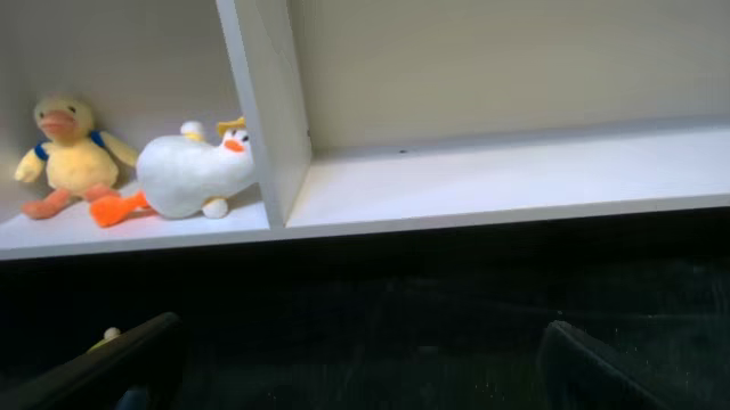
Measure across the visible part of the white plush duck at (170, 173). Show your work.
Physical span ≈ 7.5 cm
Endpoints: (168, 135), (174, 217)
Span in the image = √((174 - 168)² + (217 - 135)²) = 82 px
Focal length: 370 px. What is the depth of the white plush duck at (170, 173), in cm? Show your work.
Distance from the camera = focal length · physical span / span in the image = 370 · 7.5 / 82 = 33.8 cm
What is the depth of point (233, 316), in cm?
35.0
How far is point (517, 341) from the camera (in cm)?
29.3
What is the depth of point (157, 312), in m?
0.367
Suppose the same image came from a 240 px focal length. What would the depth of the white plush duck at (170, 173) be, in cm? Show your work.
Distance from the camera = focal length · physical span / span in the image = 240 · 7.5 / 82 = 22.0 cm
